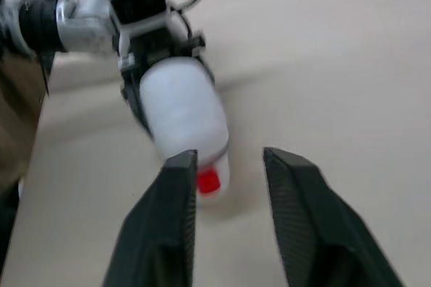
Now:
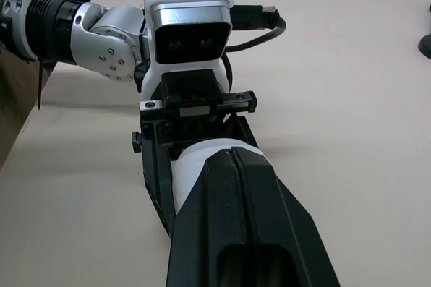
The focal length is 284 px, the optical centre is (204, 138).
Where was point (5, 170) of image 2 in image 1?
[36, 147]
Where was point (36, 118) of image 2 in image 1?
[49, 105]
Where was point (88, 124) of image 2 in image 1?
[91, 99]
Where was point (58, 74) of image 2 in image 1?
[57, 69]
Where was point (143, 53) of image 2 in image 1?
[116, 26]
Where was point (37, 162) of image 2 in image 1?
[58, 135]
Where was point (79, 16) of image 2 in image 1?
[60, 10]
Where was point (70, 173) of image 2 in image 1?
[86, 137]
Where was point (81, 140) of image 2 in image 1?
[88, 112]
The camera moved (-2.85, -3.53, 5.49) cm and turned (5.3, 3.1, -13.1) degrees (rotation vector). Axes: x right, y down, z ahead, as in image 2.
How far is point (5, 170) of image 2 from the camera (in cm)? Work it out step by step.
Match in image 1: (36, 147)
Lens distortion: small
Without the rotation = (36, 147) rotated by (-5.3, -3.1, 13.1) degrees = (14, 132)
Parallax in y = 132 - 170 = -38 px
Pixels from centre = 132 - 138 = -6 px
Depth = (focal length * move down - pixels from centre * move ahead) / parallax = (284 * (-3.53) - (-6) * 5.49) / (-38) = (-1002.52 - (-32.94)) / (-38) = -969.58 / (-38) = 25.5 cm
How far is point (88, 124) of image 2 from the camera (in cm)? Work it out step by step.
Match in image 1: (91, 99)
Lens distortion: small
Without the rotation = (91, 99) rotated by (-5.3, -3.1, 13.1) degrees = (84, 98)
Parallax in y = 98 - 124 = -26 px
Pixels from centre = 98 - 138 = -40 px
Depth = (focal length * move down - pixels from centre * move ahead) / parallax = (284 * (-3.53) - (-40) * 5.49) / (-26) = (-1002.52 - (-219.6)) / (-26) = -782.92 / (-26) = 30.1 cm
